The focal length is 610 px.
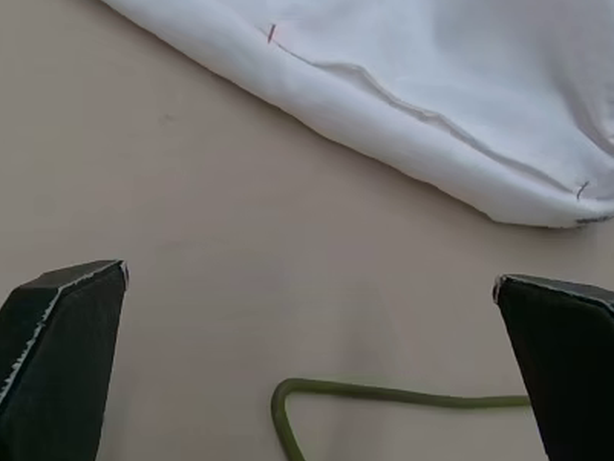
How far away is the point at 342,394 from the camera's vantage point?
18.6 cm

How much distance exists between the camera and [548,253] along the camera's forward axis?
0.889ft

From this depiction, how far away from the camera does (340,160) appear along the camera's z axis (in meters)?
0.230

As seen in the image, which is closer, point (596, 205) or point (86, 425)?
point (86, 425)

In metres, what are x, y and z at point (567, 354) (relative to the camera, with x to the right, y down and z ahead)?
(0.034, 0.016, 0.081)

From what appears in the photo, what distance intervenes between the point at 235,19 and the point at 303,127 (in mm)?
46

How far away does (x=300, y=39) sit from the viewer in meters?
0.221

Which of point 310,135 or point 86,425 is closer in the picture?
point 86,425

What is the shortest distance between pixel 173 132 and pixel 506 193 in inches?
5.14

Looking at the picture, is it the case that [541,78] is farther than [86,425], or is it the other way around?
[541,78]

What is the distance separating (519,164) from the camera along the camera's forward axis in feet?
0.788

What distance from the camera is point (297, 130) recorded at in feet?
0.741

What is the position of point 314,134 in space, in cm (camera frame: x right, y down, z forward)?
(0.3, -3.6, 22.9)

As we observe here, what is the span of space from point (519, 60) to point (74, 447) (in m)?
0.234

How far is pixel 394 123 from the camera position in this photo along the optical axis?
8.76 inches

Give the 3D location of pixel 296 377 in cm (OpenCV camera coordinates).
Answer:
(-0.3, 4.4, 18.1)

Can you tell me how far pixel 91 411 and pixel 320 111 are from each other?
0.159 meters

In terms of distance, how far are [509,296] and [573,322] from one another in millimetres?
20

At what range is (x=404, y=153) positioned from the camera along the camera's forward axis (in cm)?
22.8

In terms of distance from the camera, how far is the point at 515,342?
3.90 inches
